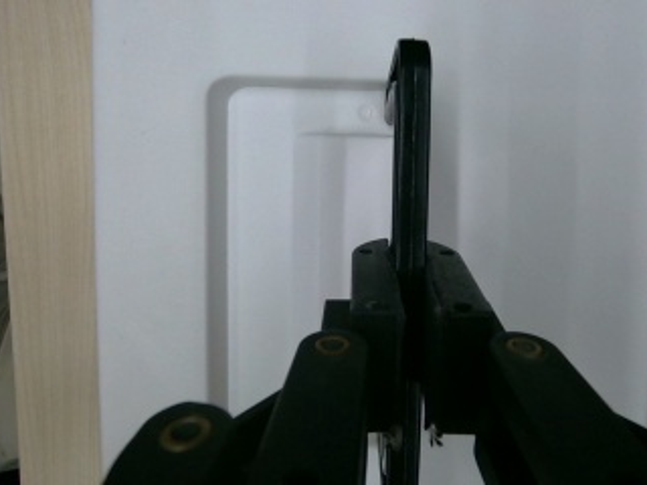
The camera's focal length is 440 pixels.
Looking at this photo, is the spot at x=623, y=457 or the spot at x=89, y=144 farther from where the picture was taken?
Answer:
the spot at x=89, y=144
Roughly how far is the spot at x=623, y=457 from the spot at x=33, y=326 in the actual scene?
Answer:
~36.7 cm
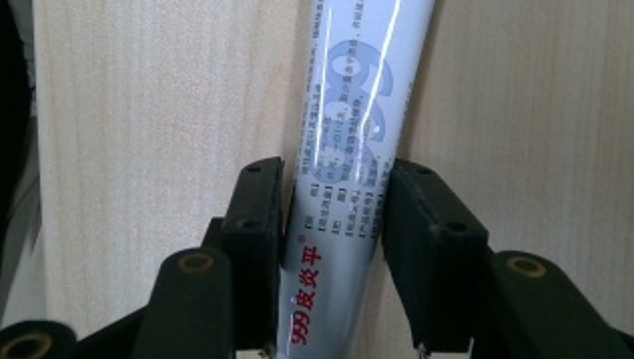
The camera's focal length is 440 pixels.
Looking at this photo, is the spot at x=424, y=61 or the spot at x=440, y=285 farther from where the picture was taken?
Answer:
the spot at x=424, y=61
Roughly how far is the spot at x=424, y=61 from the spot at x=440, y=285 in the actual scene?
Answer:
~6.1 cm
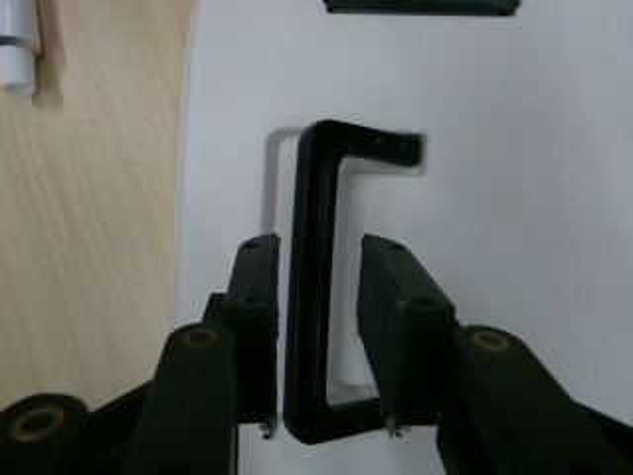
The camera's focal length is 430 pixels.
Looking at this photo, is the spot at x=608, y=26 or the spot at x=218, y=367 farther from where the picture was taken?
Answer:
the spot at x=608, y=26
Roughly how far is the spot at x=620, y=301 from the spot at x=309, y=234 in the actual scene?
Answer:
~12.2 cm
